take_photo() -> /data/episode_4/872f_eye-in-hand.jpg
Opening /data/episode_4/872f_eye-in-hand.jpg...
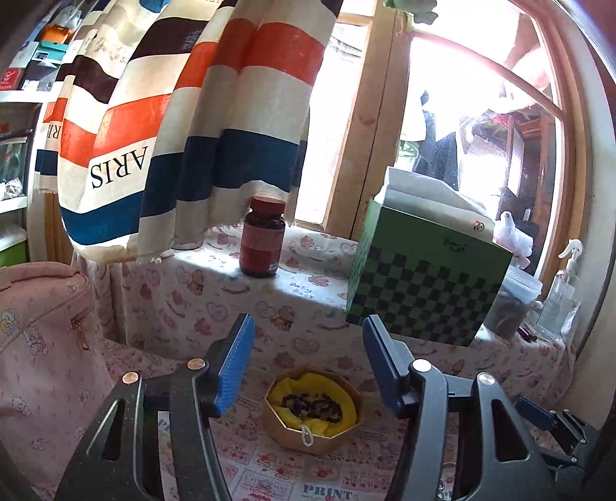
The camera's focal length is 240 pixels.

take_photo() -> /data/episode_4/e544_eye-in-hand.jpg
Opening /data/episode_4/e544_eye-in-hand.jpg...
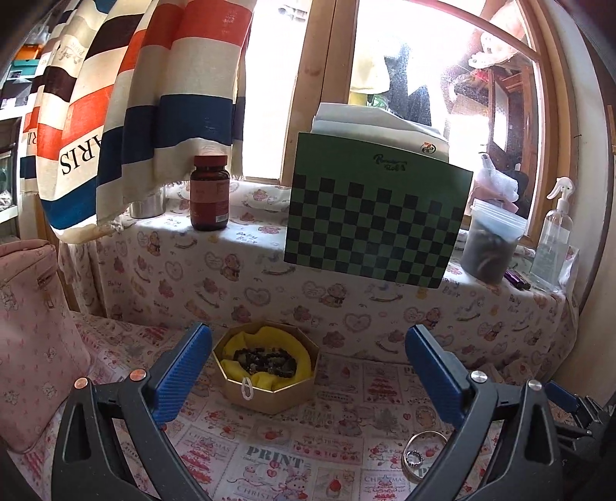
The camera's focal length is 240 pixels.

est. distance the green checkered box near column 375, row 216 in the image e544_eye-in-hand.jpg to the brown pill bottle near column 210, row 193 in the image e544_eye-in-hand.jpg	20.5 cm
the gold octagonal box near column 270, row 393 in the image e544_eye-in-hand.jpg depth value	19.7 cm
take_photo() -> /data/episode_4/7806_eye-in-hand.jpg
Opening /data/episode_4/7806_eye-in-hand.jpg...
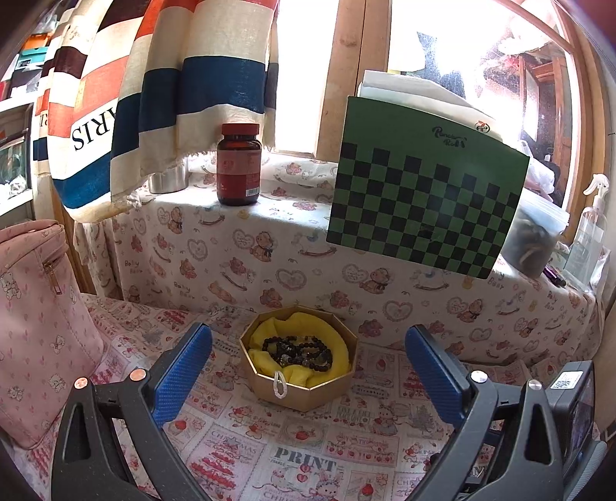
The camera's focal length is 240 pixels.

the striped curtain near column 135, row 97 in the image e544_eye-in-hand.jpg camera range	16.0 cm
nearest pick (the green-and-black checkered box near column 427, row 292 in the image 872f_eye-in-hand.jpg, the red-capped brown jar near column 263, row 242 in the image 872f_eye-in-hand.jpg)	The green-and-black checkered box
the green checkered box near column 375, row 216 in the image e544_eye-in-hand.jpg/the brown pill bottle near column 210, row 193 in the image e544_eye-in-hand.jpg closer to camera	The green checkered box
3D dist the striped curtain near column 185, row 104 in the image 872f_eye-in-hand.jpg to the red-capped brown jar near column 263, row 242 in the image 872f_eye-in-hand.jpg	19.4 cm
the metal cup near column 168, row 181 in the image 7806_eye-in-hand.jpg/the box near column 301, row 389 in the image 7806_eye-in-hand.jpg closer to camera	The box
